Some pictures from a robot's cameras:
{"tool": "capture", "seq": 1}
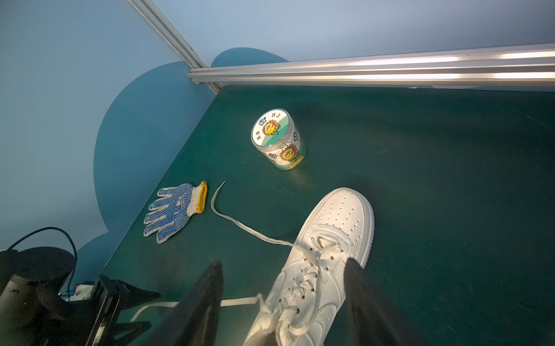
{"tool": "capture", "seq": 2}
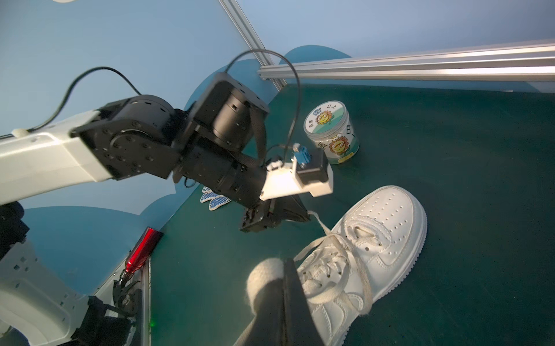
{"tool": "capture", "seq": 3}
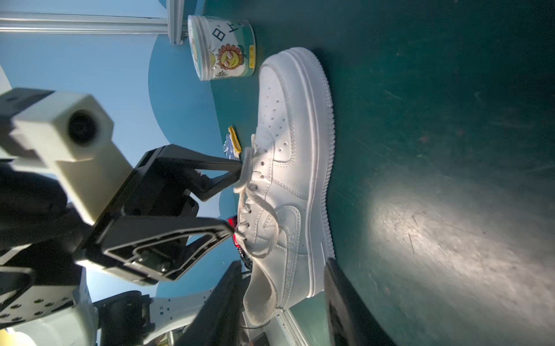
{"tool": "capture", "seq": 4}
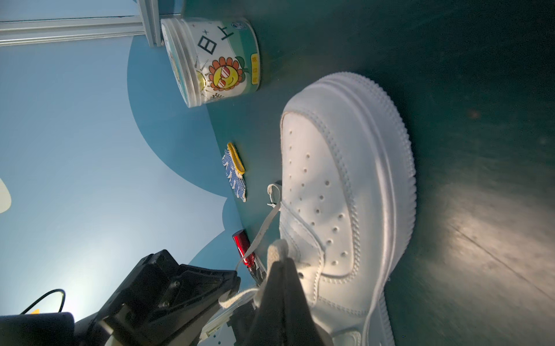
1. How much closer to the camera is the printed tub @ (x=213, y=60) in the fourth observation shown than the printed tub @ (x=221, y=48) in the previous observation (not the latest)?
8.4 cm
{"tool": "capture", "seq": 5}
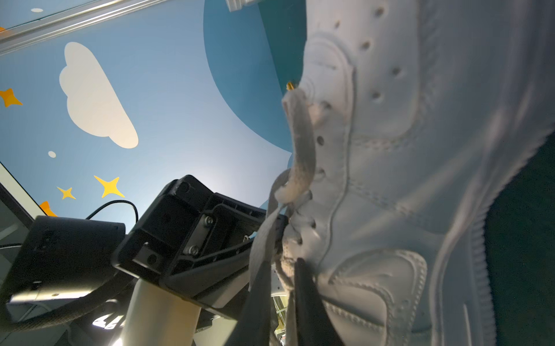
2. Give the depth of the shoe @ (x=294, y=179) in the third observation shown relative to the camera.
18.5 cm
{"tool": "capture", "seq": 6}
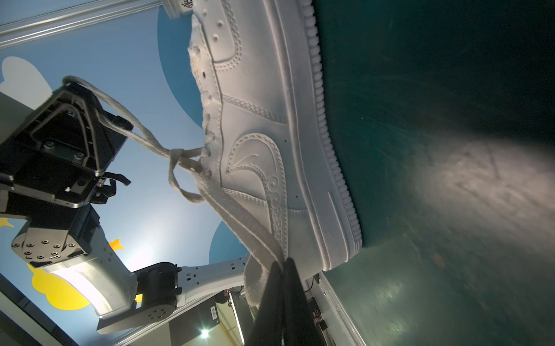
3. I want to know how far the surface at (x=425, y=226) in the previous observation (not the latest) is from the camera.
7.0 cm
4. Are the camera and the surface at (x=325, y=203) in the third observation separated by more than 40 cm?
no
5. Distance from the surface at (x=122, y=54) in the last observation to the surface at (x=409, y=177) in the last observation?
81.2 cm
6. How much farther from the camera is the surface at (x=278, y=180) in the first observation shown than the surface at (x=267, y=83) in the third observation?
21.6 cm
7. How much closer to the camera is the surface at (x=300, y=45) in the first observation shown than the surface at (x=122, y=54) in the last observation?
19.2 cm
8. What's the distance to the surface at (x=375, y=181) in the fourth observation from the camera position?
9.5 cm
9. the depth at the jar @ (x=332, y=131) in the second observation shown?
33.3 cm
